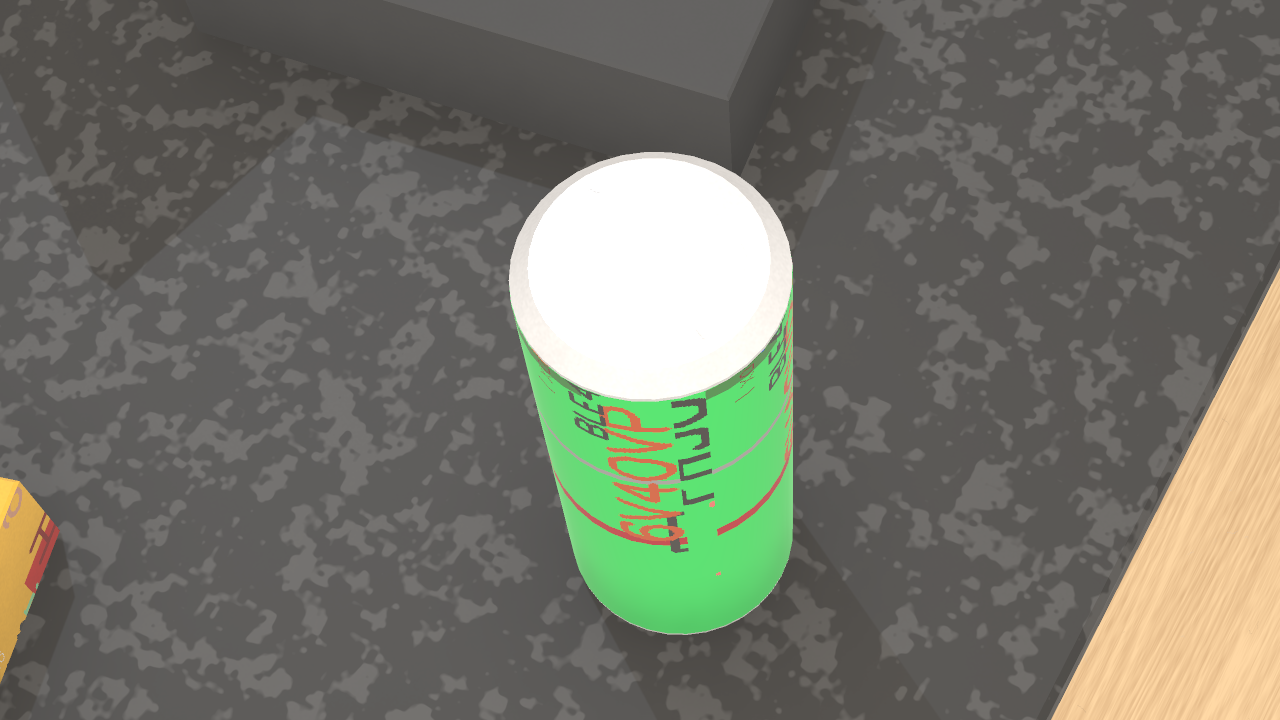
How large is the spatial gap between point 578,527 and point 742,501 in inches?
1.73

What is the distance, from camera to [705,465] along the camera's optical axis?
0.402 metres

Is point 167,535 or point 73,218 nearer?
point 167,535

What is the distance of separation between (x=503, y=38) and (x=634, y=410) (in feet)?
0.565

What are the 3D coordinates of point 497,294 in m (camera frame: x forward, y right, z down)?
(0.534, -0.037, -0.017)

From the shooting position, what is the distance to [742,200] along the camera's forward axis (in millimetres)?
386

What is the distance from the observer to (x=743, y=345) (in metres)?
0.374

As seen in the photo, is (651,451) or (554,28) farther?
(554,28)

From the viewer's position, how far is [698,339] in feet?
1.224

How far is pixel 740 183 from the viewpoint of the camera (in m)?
0.390

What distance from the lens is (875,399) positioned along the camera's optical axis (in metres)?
0.514

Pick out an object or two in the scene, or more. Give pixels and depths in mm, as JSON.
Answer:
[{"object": "can", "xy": [664, 383], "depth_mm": 372}]

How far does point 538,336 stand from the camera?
1.240 feet

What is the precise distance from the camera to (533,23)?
51.9 cm

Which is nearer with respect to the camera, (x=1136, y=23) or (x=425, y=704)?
(x=425, y=704)

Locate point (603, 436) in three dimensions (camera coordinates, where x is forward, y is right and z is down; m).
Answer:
(0.391, -0.007, 0.014)

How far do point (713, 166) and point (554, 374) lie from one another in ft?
0.168

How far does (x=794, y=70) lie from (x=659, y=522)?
0.180 meters
